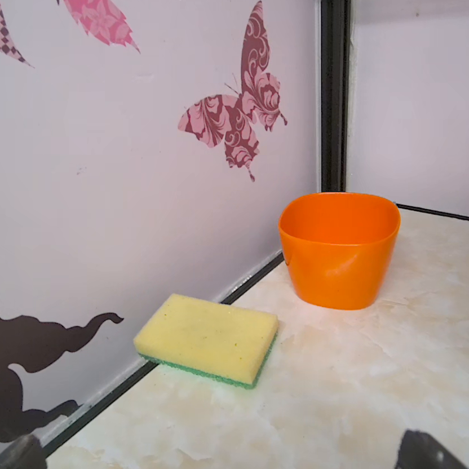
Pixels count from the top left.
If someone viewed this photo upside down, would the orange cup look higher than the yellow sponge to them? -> no
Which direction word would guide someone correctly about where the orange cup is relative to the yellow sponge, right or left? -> right
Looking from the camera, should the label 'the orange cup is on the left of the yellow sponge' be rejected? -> yes
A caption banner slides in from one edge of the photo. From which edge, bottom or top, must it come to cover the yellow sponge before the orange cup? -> bottom
